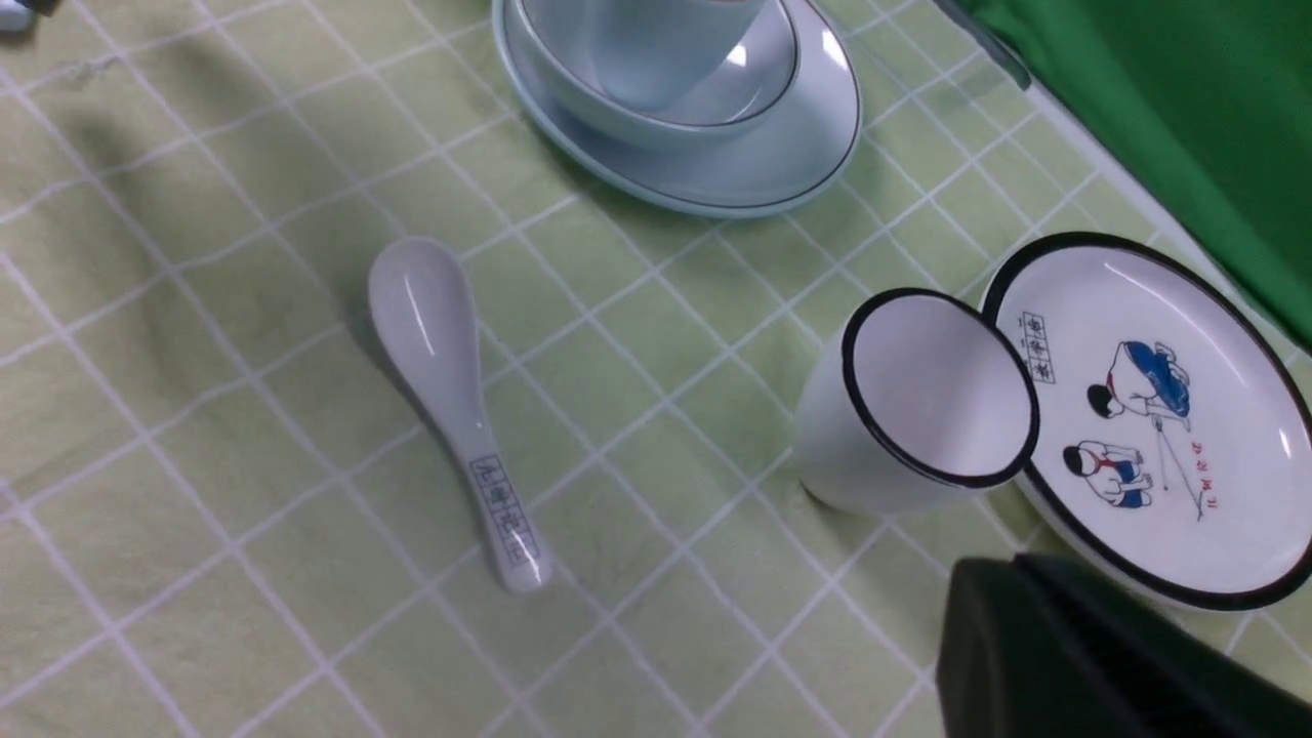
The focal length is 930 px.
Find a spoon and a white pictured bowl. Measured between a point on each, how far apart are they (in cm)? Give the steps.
Spoon: at (421, 295), depth ~ 34.9 cm
White pictured bowl: at (722, 109), depth ~ 43.3 cm
Difference in the image plane ~ 15.1 cm
Depth difference = 43.3 - 34.9 = 8.4 cm
Distance = sqrt(difference in the image plane**2 + depth difference**2) = sqrt(15.1**2 + 8.4**2) = 17.3 cm
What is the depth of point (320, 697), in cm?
29.9
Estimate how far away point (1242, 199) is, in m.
0.52
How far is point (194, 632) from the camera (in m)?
0.30
